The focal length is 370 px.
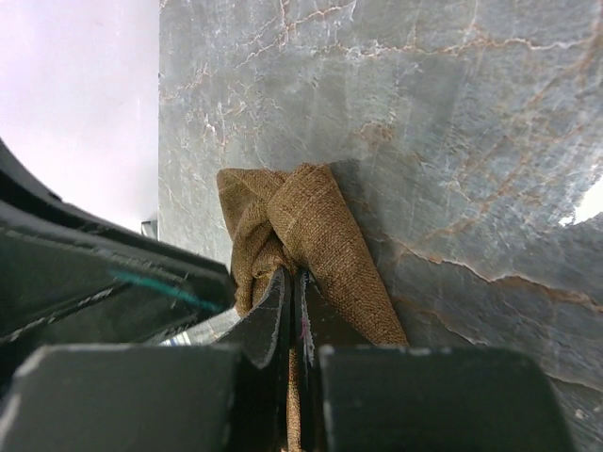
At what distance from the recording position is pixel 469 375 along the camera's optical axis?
1.27 inches

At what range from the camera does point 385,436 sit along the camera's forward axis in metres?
0.03

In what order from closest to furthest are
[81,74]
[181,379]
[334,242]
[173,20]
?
[181,379] < [334,242] < [173,20] < [81,74]

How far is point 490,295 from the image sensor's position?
9.8cm

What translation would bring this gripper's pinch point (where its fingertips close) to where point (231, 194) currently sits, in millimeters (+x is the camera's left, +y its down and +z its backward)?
(26, -34, -4)

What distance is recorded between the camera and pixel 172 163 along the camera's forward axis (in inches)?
13.38

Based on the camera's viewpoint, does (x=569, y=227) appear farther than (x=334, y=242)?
No

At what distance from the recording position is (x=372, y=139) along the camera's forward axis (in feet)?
0.41

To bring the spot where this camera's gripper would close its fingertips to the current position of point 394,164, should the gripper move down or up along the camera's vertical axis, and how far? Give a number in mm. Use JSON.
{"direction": "up", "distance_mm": 41}

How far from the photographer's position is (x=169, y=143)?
339mm

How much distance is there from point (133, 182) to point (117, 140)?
63 mm

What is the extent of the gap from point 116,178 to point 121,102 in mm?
103

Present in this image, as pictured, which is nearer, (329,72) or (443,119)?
(443,119)

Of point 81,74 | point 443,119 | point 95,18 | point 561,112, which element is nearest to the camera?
point 561,112

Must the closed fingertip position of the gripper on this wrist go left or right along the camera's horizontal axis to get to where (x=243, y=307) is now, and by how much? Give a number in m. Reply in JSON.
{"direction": "left", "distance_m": 0.023}

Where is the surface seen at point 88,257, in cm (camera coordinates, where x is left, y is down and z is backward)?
(6.8, 1.0, -11.7)

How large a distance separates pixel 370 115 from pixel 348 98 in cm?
1.3

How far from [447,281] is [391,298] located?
0.03 m

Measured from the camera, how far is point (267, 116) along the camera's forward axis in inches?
7.14

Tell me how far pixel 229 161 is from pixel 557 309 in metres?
0.19

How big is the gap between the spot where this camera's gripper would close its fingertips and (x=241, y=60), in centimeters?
12.2

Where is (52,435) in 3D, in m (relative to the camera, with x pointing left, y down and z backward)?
(0.020, 0.017, -0.029)

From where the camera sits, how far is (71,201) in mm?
458

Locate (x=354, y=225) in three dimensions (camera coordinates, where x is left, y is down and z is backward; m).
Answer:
(-0.019, -0.001, -0.128)

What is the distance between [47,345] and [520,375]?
0.443ft

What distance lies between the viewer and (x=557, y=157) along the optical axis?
0.08 metres
